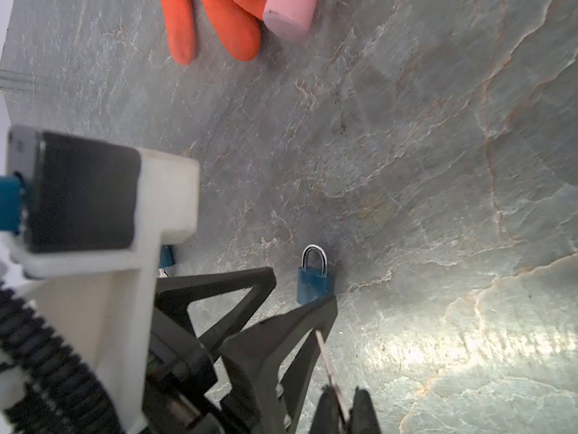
In this picture, how far from the camera is the point at (68,158)? Report lengths in cm. Digits only. 9.0
From where this photo was taken, how far away is the point at (354,319)? Report lengths in cm. Digits only. 20.4
Depth to the point at (344,150), please. Report lengths in cm. Digits only. 19.5
What's the distance to the point at (94,73) from the camera position? Report lengths in cm. Digits only. 44.1
